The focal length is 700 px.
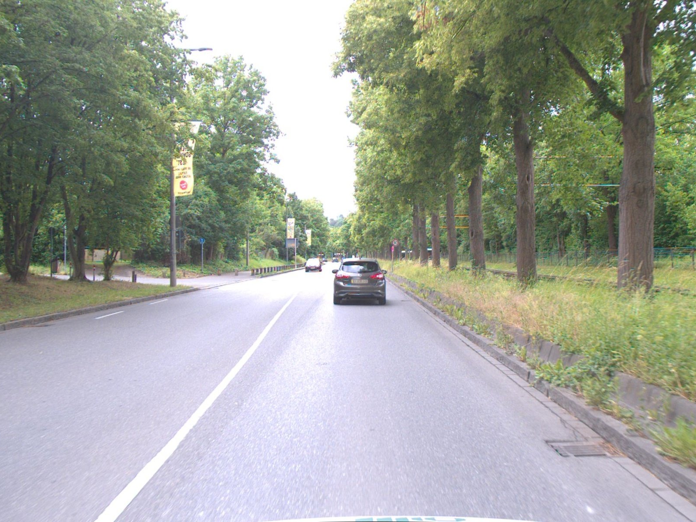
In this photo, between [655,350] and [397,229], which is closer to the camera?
[655,350]

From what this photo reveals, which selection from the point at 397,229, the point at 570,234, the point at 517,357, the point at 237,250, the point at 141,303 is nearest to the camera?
the point at 517,357

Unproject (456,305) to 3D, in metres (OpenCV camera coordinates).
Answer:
(2.71, 1.05, 17.55)

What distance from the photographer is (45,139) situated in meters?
23.6

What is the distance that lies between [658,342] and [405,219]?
6489 cm

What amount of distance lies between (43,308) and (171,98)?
12.7 metres

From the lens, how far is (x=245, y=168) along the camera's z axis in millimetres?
63199

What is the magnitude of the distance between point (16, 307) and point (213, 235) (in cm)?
3765

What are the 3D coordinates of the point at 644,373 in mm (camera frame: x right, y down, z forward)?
(2872, 1043, 6713)

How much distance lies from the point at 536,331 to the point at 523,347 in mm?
1165

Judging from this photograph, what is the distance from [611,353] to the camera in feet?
24.9

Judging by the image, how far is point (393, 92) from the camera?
17043mm

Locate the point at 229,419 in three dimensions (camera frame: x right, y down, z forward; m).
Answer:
(-1.14, 1.45, 6.78)

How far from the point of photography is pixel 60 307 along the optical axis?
20275 millimetres

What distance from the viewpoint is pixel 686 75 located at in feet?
30.8

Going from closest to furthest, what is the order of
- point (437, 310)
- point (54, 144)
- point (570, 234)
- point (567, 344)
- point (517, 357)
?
1. point (567, 344)
2. point (517, 357)
3. point (437, 310)
4. point (54, 144)
5. point (570, 234)

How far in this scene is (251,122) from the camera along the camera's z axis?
62.4m

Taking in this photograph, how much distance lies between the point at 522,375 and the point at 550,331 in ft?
2.92

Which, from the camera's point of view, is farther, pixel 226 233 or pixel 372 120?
pixel 226 233

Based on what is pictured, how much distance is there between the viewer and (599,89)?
42.7 ft

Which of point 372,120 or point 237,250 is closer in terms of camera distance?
point 372,120

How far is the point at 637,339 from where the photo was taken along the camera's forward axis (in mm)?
7226

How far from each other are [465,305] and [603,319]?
29.0 feet
